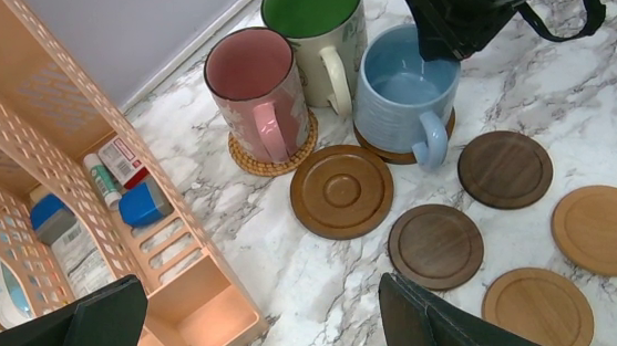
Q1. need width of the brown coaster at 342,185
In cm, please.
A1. 10.8 centimetres

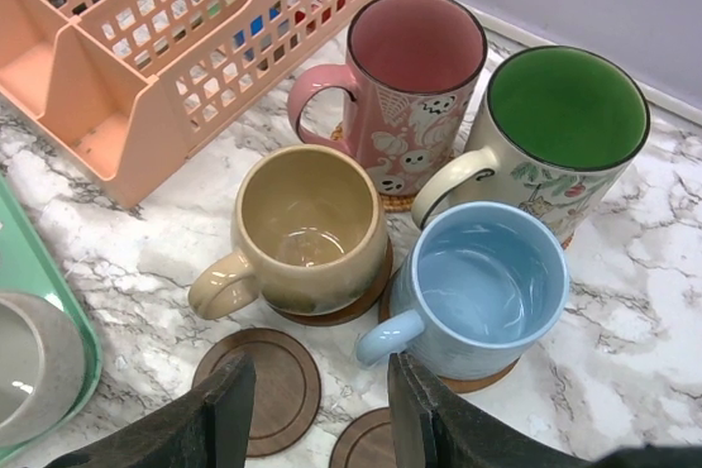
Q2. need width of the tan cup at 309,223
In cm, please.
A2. 9.3 centimetres

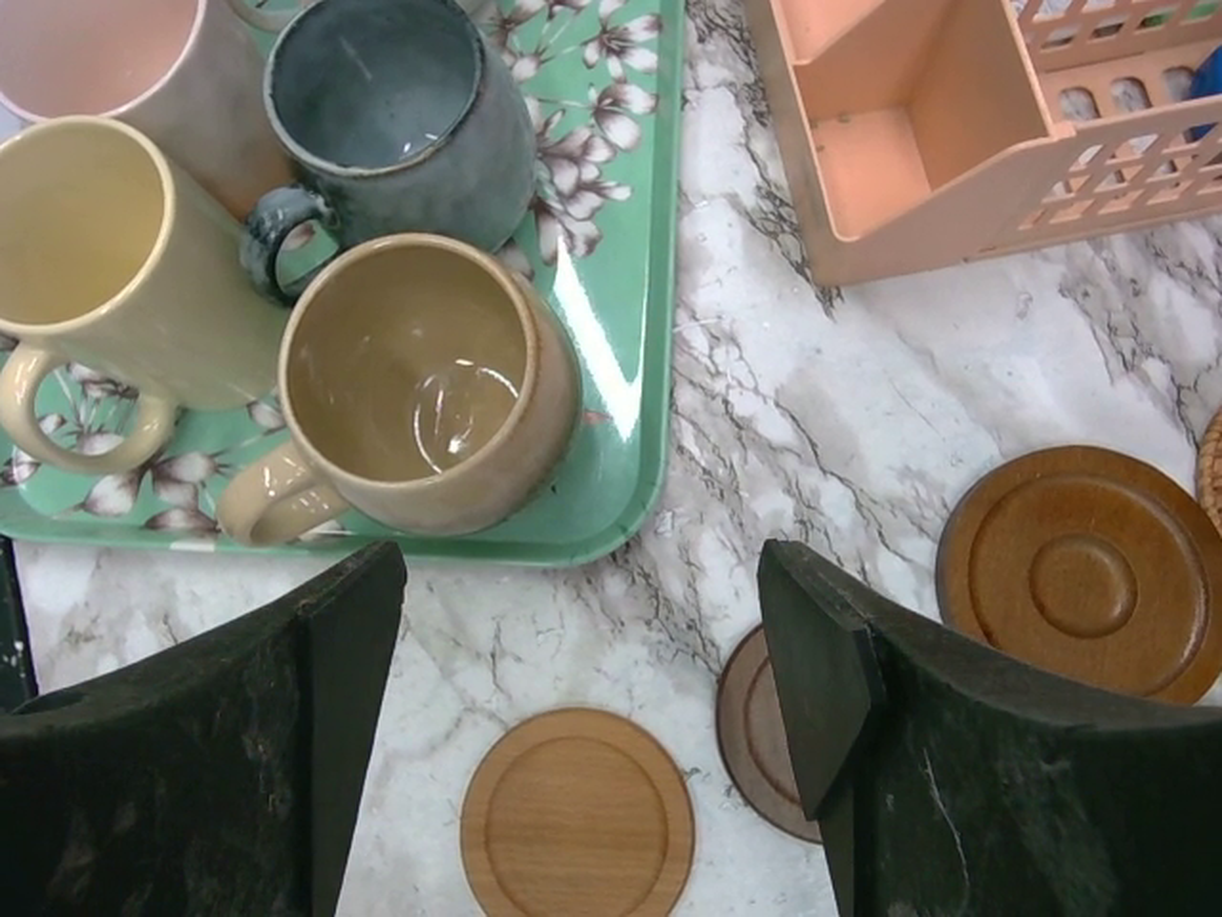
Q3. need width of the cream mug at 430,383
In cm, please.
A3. 9.3 centimetres

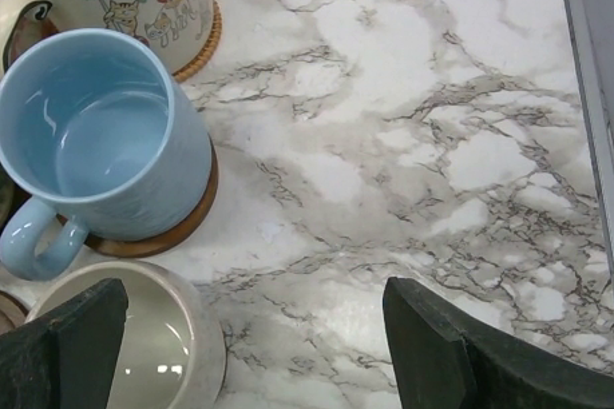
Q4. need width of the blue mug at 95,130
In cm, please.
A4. 9.3 centimetres

